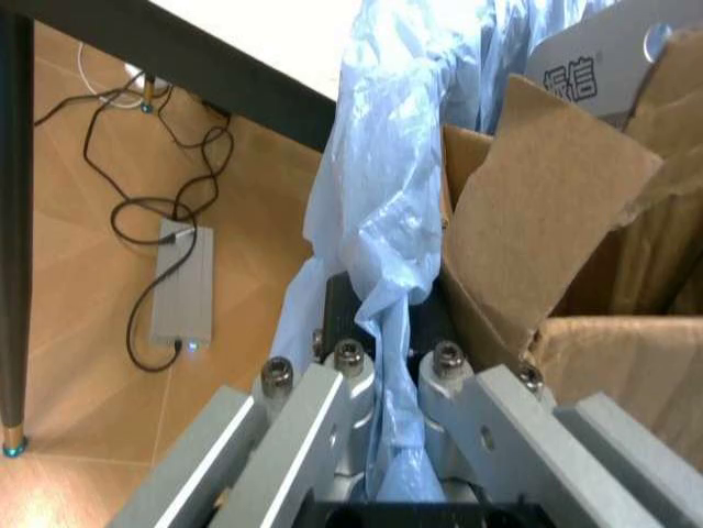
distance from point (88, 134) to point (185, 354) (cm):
57.5
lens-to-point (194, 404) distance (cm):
85.2
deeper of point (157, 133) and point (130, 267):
point (157, 133)
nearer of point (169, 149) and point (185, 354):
point (185, 354)
